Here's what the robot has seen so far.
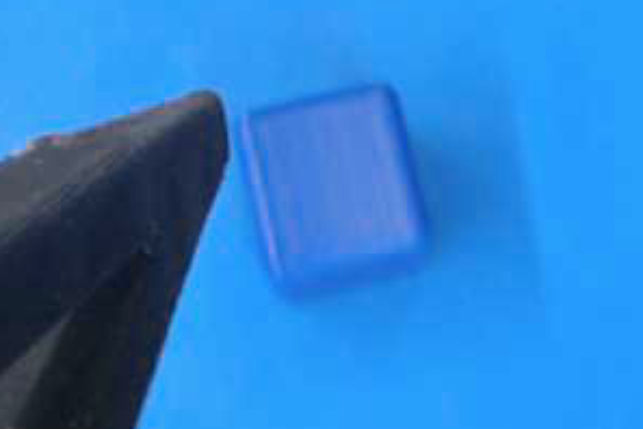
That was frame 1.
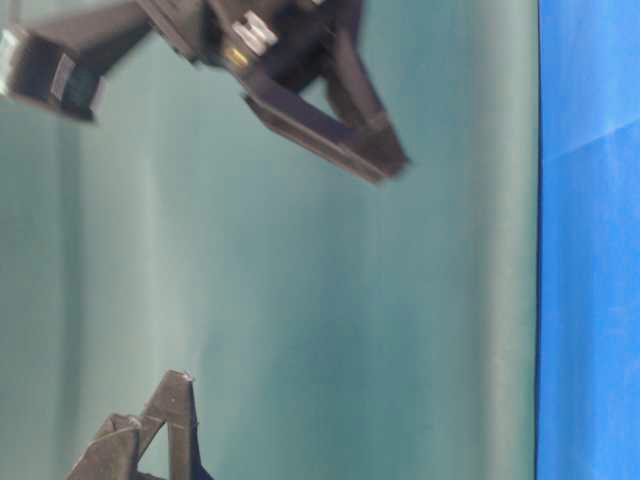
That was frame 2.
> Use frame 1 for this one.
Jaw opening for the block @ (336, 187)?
38 millimeters
